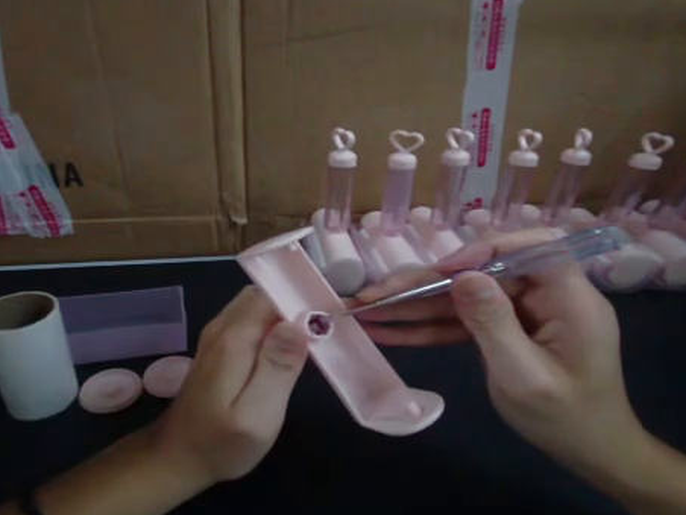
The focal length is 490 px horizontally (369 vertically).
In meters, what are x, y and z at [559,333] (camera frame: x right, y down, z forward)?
(0.086, 0.038, 0.220)

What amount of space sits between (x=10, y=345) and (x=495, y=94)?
0.48 meters

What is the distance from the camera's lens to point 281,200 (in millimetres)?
511

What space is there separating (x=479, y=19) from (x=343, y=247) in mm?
301

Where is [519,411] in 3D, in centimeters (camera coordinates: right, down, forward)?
(6.7, 7.5, 21.8)

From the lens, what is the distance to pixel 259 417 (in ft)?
0.76

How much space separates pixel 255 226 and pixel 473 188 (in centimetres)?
24.9

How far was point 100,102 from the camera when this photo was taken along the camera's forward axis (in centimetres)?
38.5

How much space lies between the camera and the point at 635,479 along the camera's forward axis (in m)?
0.23

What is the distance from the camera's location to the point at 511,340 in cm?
21.9

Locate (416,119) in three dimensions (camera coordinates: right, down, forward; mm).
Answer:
(74, -183, 479)

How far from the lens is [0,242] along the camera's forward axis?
472 millimetres

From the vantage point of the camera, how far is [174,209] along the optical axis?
485 mm

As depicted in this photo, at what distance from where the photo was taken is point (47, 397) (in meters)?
0.32

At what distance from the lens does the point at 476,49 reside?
1.434 ft

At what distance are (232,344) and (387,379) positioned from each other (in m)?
0.08
